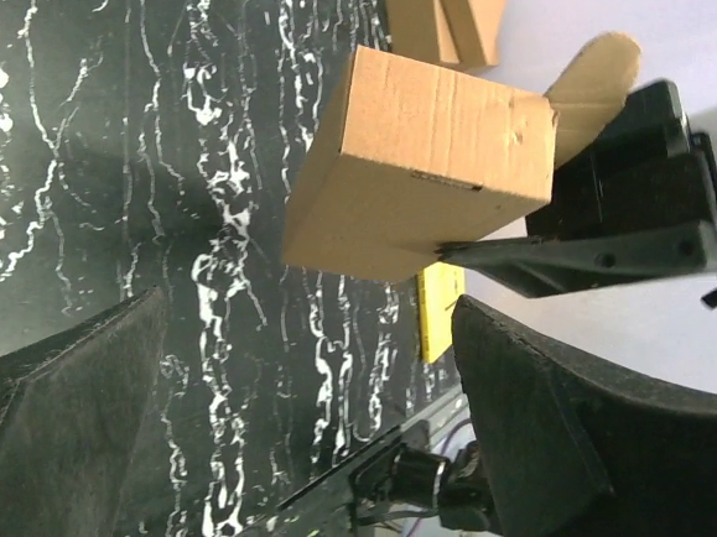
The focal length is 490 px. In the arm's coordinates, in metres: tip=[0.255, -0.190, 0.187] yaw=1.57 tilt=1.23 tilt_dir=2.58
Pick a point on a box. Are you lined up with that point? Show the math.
Box: at (429, 156)
Going straight down, the gripper lands at: (26, 288)
Gap right in the picture: about 0.063 m
Gap up in the picture: about 0.056 m
Picture right, in the arm's axes = (cos(yaw), sin(yaw)) = (cos(1.57), sin(1.57)) = (0.001, 1.000)
Picture up, in the arm's axes = (-sin(yaw), cos(yaw)) = (-1.000, 0.001)
Move = gap right * picture right + gap up * picture up = 0.063 * (0.001, 1.000) + 0.056 * (-1.000, 0.001) = (-0.056, 0.063) m
New position = tip + move = (0.255, -0.190) + (-0.056, 0.063) = (0.199, -0.127) m
Distance to move = sqrt((-0.056)^2 + 0.063^2) = 0.084 m
Lined up (within 0.02 m)? 0.084 >= 0.02, so no
